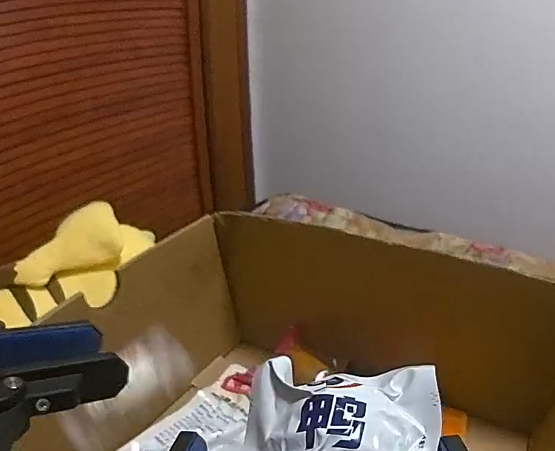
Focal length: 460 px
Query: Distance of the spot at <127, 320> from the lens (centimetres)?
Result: approx. 30.0 centimetres
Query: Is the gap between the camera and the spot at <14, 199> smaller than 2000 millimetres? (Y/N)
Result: Y
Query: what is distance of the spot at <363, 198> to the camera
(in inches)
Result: approx. 85.5 inches
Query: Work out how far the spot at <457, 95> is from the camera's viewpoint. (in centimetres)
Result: approx. 175.7 centimetres
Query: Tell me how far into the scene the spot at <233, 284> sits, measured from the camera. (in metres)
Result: approx. 0.387 metres
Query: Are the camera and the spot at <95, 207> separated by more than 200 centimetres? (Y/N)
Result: N
